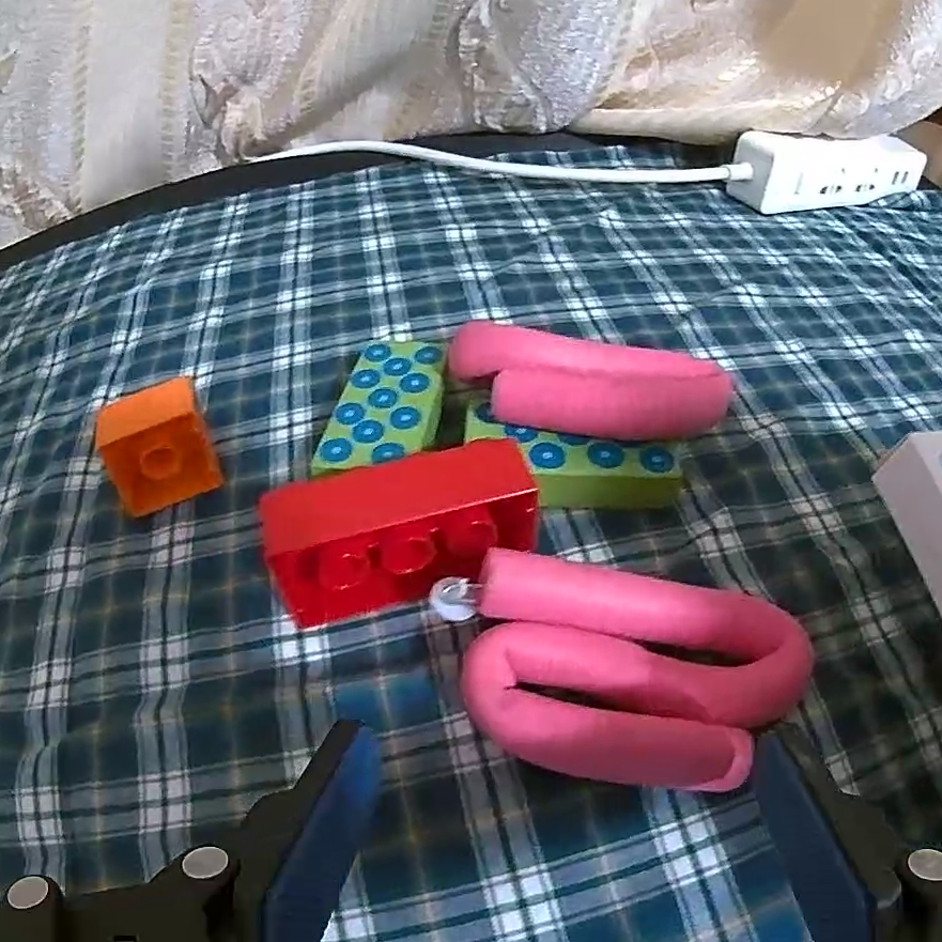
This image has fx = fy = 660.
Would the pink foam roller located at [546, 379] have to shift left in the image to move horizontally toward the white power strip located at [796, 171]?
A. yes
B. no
B.
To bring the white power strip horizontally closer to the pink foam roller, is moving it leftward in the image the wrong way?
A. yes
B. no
B.
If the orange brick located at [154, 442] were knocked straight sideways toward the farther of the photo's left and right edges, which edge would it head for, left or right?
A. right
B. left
A.
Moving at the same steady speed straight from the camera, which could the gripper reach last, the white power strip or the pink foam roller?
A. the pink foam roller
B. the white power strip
B.
